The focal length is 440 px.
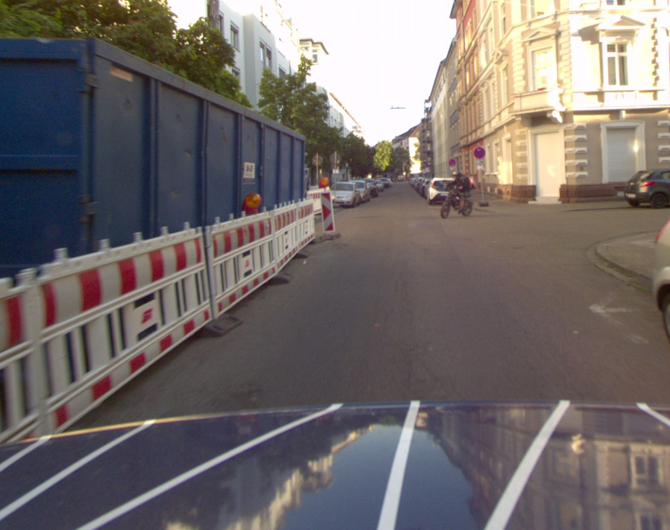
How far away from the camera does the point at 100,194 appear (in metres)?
3.63

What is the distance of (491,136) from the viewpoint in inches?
1051

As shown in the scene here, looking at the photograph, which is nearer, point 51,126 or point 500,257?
point 51,126

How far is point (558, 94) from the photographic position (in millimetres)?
16914

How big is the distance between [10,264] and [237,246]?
2.62 metres

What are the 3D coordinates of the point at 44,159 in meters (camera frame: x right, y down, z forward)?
(-1.91, -0.74, 3.32)

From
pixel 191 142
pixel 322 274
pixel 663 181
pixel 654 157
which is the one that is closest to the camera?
pixel 191 142

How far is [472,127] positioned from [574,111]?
58.8 feet

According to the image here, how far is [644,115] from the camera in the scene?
16.6m

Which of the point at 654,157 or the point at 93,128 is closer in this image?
the point at 93,128

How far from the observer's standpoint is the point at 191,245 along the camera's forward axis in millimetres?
4865

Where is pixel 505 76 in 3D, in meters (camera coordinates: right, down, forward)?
(9.29, -10.13, 21.50)

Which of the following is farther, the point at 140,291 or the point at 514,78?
the point at 514,78

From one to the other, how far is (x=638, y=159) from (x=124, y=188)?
66.9 feet

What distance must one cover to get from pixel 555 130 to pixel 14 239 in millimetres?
19580

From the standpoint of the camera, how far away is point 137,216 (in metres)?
4.05

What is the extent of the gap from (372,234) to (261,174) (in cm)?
630

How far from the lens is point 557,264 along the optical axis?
7.33 metres

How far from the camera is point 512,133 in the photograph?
20.5 metres

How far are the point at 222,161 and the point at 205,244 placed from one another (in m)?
1.19

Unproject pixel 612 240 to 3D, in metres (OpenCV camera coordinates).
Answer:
(6.36, -0.47, 9.20)

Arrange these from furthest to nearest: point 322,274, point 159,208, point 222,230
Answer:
point 322,274, point 222,230, point 159,208

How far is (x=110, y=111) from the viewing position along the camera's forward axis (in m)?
3.61
